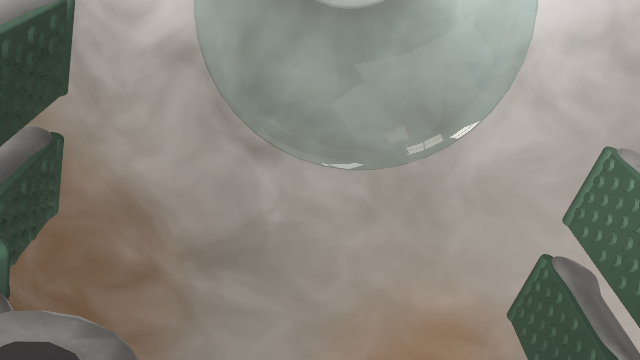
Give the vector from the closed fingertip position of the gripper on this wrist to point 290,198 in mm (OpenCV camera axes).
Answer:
(-20, 12, 246)

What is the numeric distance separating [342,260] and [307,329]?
0.072m

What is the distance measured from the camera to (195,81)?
33.5cm

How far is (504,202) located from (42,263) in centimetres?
32.2

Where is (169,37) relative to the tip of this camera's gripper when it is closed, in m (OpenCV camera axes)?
(-0.085, -0.079, 0.192)

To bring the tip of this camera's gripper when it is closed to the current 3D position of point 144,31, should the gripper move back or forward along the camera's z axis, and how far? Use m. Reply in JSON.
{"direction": "forward", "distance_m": 0.191}

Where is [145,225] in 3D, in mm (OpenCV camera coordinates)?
(-118, 31, 390)

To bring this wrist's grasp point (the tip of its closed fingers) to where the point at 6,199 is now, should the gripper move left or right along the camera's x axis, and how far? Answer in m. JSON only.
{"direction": "left", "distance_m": 0.057}

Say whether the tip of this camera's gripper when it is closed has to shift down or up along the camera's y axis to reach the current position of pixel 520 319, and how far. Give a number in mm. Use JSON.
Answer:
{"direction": "down", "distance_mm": 35}

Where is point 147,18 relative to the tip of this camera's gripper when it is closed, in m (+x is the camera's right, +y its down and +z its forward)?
(-0.095, -0.088, 0.187)

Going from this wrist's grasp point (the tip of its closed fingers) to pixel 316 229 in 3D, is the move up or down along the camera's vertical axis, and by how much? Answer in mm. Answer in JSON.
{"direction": "down", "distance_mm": 34}

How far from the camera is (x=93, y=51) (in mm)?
327

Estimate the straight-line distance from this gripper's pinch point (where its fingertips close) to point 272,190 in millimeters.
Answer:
246

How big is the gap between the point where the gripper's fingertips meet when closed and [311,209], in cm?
25.1

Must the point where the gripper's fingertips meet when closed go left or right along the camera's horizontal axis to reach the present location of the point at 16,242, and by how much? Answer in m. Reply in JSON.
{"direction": "left", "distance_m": 0.059}

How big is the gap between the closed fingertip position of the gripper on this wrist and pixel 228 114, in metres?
0.226

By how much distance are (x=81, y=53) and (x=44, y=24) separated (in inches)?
9.79

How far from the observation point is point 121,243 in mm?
399

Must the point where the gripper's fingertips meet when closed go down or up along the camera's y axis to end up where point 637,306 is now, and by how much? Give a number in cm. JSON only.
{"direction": "down", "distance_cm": 2.3}

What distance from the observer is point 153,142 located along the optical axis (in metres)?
0.357
